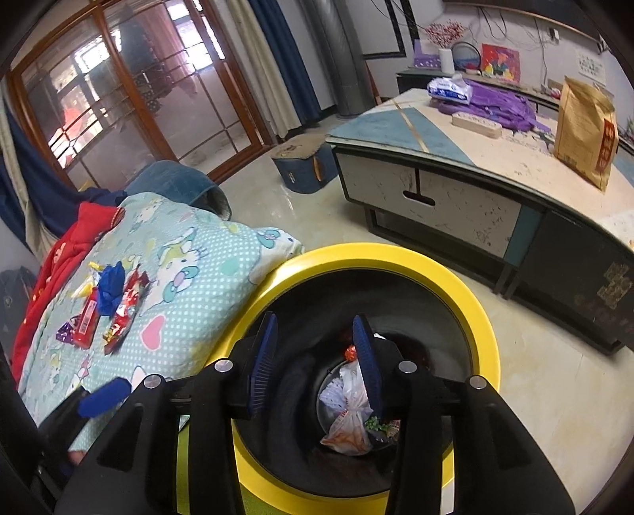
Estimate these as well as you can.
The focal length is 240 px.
Is the spot at pixel (282,210) or is the low coffee table at (476,178) the farther one from the camera?
That's the spot at pixel (282,210).
At which pixel can you see the blue box stool, and how far away, in centimeters?
(305,163), 116.4 centimetres
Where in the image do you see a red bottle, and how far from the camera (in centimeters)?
I can't tell, because I don't see any red bottle.
Locate a red wrapper with one point.
(127,305)
which is deeper the spot at pixel (229,165) or the spot at pixel (210,335)
Probably the spot at pixel (229,165).
